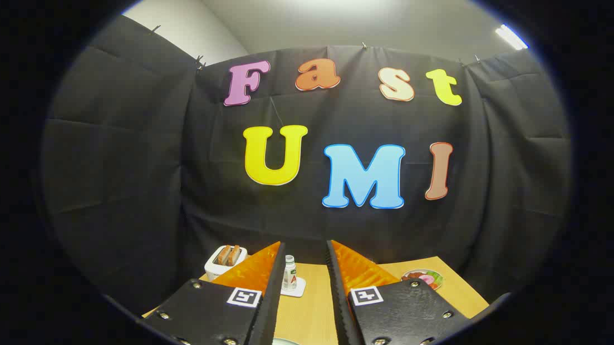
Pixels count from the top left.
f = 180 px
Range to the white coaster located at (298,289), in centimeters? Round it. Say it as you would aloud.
Fifty-two centimetres.
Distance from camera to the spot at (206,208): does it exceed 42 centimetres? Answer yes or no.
Yes.
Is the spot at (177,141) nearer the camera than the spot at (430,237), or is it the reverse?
The spot at (430,237).
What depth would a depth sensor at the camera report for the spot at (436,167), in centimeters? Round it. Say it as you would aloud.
Sixty-four centimetres.
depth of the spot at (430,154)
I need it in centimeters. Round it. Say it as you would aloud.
Sixty-four centimetres.
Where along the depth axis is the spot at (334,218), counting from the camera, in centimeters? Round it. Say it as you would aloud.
Seventy centimetres.
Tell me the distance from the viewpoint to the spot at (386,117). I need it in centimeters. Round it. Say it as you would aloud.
Sixty-seven centimetres.
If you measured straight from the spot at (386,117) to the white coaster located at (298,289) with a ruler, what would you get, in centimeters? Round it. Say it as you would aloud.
Eighty-five centimetres.
